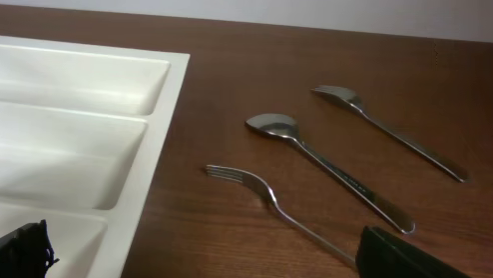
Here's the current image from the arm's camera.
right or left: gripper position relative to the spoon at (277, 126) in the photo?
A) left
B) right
A

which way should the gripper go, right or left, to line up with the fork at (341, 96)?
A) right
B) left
A

